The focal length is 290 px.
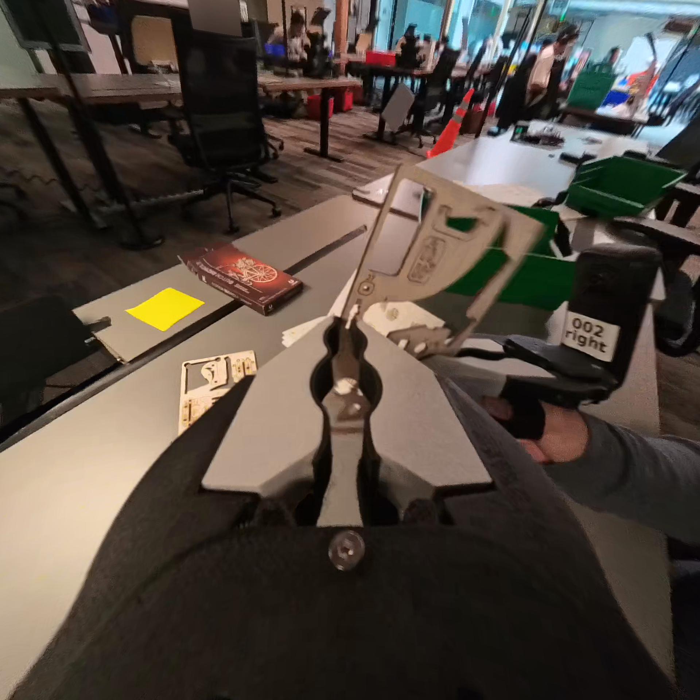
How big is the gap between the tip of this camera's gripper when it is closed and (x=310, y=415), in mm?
79

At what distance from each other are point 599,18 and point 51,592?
706.9 centimetres

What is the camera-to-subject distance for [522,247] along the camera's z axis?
5.70 inches

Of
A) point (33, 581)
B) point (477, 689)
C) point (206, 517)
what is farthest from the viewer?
point (33, 581)

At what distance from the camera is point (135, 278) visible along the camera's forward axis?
1589mm

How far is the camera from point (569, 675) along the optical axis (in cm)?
3.8

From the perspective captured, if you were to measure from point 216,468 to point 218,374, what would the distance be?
33.8 cm

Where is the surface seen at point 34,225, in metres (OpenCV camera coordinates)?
(-2.007, -0.791, 1.870)

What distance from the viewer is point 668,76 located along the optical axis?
354.9 cm

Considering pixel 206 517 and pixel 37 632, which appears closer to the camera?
pixel 206 517

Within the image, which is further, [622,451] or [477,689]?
[622,451]

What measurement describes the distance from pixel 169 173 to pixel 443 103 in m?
4.040

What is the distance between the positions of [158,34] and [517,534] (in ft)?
9.289

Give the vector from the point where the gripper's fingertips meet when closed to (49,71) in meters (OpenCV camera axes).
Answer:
(-4.117, -3.793, 3.865)

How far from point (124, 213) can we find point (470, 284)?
2525 millimetres

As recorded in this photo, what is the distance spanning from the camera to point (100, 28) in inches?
108.41

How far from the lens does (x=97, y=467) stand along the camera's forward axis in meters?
0.291

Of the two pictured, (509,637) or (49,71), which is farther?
(49,71)

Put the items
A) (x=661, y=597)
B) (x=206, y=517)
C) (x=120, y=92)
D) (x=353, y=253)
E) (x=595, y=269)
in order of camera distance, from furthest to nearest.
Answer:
(x=120, y=92)
(x=353, y=253)
(x=661, y=597)
(x=595, y=269)
(x=206, y=517)

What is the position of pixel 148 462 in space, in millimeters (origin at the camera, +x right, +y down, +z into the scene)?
(-204, 114, 298)

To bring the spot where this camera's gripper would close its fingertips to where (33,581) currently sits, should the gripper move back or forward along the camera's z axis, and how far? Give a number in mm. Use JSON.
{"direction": "forward", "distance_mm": 78}

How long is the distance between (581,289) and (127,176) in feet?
11.350

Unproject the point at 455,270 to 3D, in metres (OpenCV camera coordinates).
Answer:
(0.052, -0.039, 0.145)

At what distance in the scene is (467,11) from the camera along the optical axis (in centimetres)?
466.0

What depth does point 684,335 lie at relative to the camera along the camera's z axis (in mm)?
878

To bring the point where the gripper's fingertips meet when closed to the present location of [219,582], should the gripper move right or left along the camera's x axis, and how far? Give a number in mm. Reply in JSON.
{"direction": "left", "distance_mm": 21}

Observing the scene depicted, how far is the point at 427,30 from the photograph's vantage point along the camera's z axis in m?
4.821
